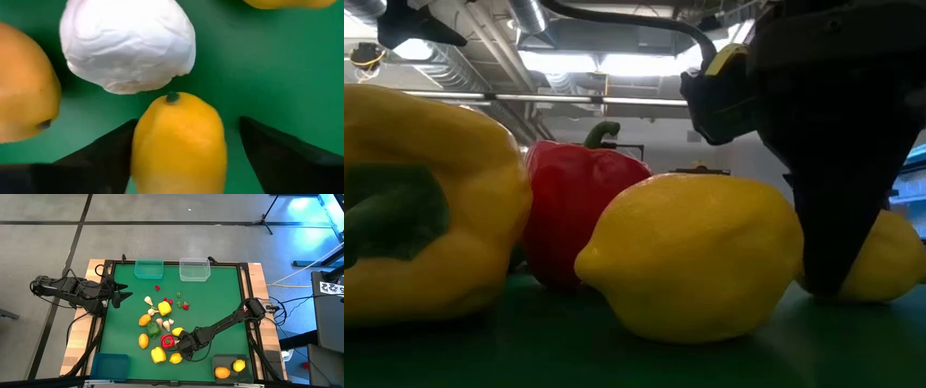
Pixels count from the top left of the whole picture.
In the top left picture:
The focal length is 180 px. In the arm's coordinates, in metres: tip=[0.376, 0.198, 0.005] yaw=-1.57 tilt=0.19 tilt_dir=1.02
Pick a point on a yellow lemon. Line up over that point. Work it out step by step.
Yellow lemon: pixel (178, 143)
Spot straight below the gripper: (188, 126)
Gap right in the picture: about -0.001 m
Gap up in the picture: about 0.011 m (measured in the arm's xy plane; from this camera angle, the point appears below the landing spot)
Picture right, in the arm's axes = (cos(yaw), sin(yaw)) = (cos(-1.57), sin(-1.57)) = (0.001, -1.000)
Picture up, in the arm's axes = (-sin(yaw), cos(yaw)) = (1.000, 0.001)
Move = gap right * picture right + gap up * picture up = -0.001 * (0.001, -1.000) + 0.011 * (1.000, 0.001) = (0.011, 0.001) m
New position = tip + move = (0.376, 0.198) + (0.011, 0.001) = (0.387, 0.199) m
Distance to move = sqrt(0.011^2 + 0.001^2) = 0.011 m
Lined up before moving (within 0.02 m)? 0.011 < 0.02, so yes
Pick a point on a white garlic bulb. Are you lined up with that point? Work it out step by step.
White garlic bulb: pixel (128, 44)
Spot straight below the gripper: (188, 126)
Gap right in the picture: about -0.017 m
Gap up in the picture: about 0.048 m
Picture right, in the arm's axes = (cos(yaw), sin(yaw)) = (cos(-1.57), sin(-1.57)) = (0.001, -1.000)
Picture up, in the arm's axes = (-sin(yaw), cos(yaw)) = (1.000, 0.001)
Move = gap right * picture right + gap up * picture up = -0.017 * (0.001, -1.000) + 0.048 * (1.000, 0.001) = (0.048, 0.017) m
New position = tip + move = (0.376, 0.198) + (0.048, 0.017) = (0.424, 0.215) m
Distance to move = sqrt(0.048^2 + 0.017^2) = 0.051 m
Lined up (within 0.02 m)? 0.051 >= 0.02, so no
